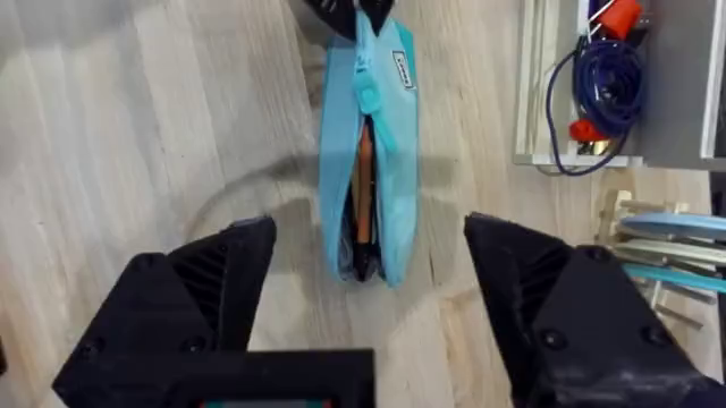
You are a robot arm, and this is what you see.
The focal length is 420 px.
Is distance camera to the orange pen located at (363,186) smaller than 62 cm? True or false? true
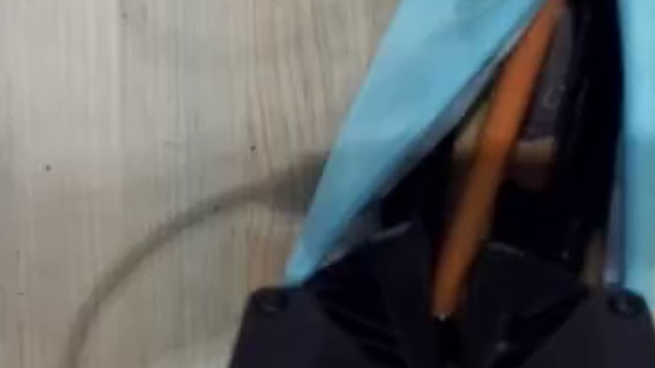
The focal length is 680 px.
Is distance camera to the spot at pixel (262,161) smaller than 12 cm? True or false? false
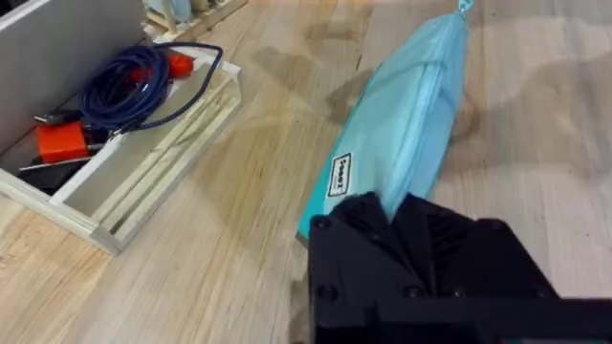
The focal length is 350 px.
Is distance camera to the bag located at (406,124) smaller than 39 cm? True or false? true
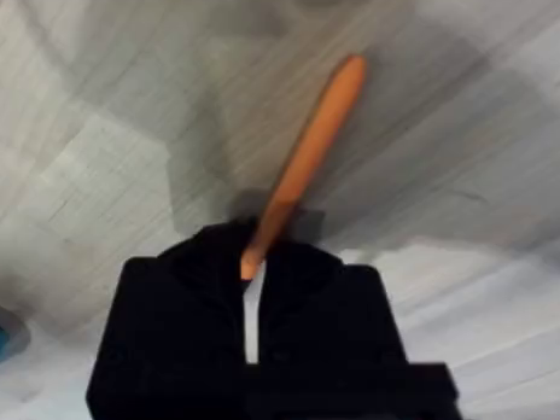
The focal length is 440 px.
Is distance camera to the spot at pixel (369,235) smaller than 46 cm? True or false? true
